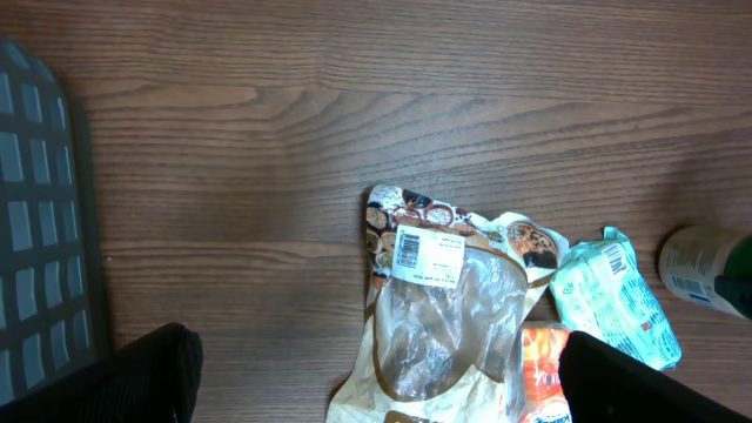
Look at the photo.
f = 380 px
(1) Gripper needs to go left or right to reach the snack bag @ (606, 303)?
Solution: right
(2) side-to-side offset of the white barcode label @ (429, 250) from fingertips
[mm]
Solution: 37 millimetres to the right
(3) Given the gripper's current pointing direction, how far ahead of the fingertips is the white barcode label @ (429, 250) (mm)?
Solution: 160 millimetres
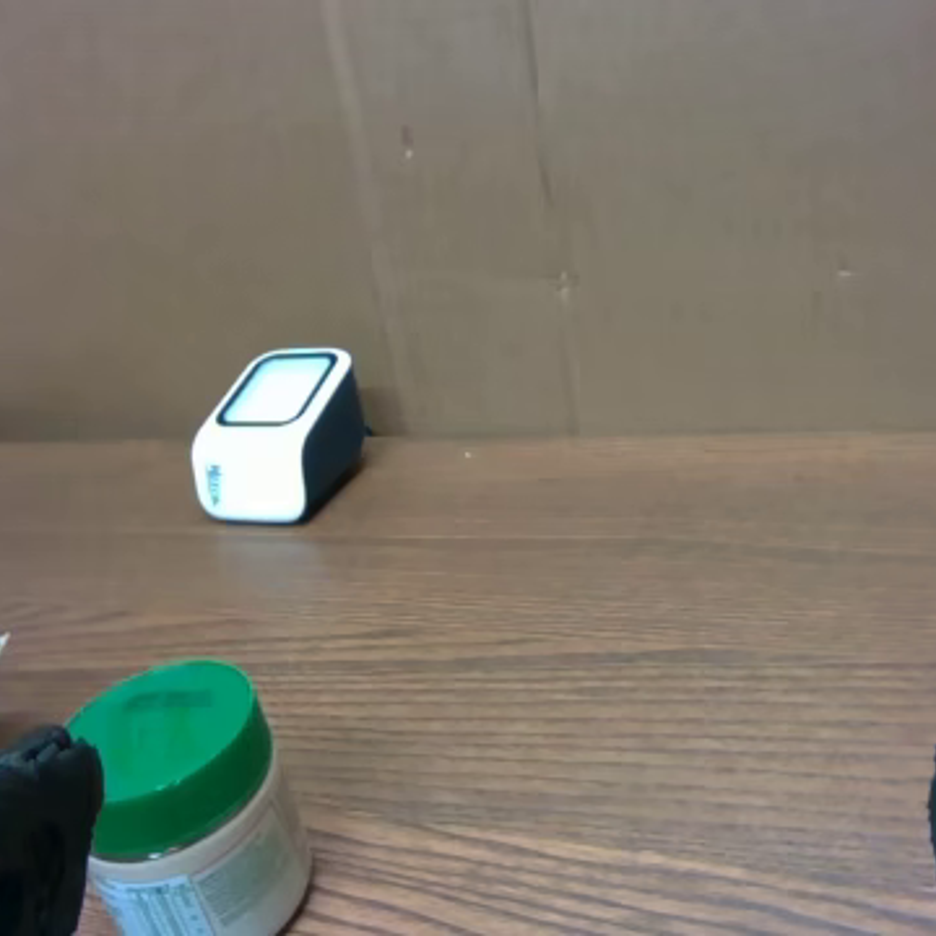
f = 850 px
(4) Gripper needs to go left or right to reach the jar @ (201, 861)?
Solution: left
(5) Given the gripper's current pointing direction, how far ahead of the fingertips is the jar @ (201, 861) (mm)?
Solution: 113 millimetres
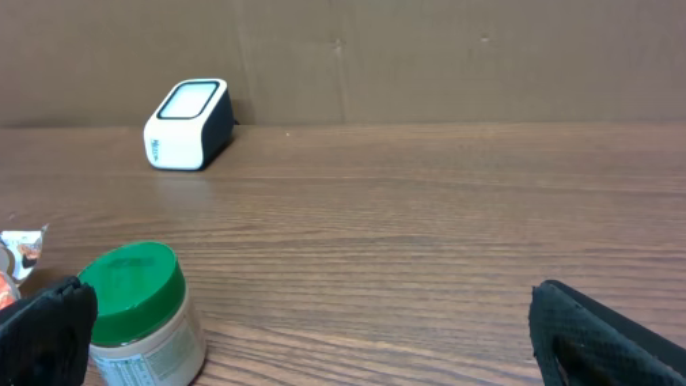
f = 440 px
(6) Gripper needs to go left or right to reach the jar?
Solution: left
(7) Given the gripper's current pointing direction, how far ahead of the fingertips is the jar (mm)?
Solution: 113 millimetres
